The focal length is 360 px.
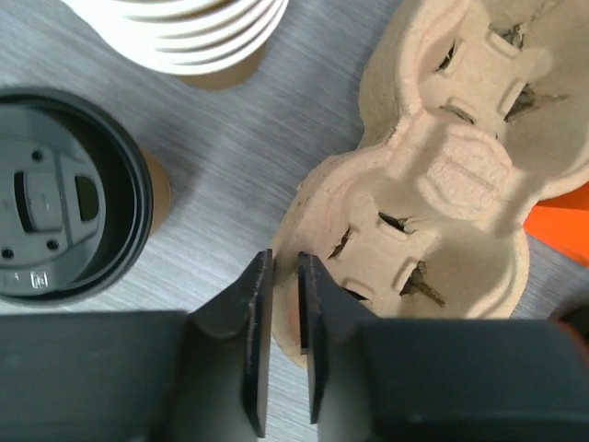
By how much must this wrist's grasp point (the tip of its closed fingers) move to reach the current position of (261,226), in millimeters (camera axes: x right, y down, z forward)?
(-20, -14, 96)

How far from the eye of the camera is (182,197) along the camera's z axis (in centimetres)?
23.9

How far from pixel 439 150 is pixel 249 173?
0.428 ft

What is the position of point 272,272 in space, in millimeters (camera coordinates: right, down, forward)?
(-9, 20, 138)

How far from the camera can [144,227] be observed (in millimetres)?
150

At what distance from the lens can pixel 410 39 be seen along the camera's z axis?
0.143 m

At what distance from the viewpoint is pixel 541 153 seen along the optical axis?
0.534 feet

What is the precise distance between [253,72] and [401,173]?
0.125 metres

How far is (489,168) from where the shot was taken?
0.492 ft

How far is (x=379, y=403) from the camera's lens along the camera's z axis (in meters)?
0.033

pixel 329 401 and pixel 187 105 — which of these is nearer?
pixel 329 401

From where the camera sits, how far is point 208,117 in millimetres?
235

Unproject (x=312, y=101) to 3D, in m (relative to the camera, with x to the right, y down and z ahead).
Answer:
(0.011, -0.079, 0.239)

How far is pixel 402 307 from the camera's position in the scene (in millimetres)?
188

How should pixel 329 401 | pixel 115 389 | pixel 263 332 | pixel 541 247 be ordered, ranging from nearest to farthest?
pixel 115 389 < pixel 329 401 < pixel 263 332 < pixel 541 247

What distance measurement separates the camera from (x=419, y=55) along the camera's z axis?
0.493 ft

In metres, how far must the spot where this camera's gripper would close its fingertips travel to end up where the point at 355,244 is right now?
0.046

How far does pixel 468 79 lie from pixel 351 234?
0.097 metres

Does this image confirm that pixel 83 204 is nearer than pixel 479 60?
Yes

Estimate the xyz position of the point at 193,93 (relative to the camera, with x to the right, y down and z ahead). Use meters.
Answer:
(-0.066, -0.082, 0.233)

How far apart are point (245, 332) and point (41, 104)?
12.6cm

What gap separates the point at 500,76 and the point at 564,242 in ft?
0.394

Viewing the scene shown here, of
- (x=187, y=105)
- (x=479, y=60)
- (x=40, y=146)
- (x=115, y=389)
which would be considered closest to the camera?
(x=115, y=389)

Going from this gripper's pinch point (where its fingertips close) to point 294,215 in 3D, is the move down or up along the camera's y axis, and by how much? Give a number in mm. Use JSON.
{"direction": "up", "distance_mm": 20}

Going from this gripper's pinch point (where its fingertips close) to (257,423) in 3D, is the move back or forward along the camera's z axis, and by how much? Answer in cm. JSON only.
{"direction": "back", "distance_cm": 6.8}

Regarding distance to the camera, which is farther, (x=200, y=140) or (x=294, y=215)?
(x=200, y=140)

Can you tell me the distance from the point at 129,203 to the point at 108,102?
0.118 m
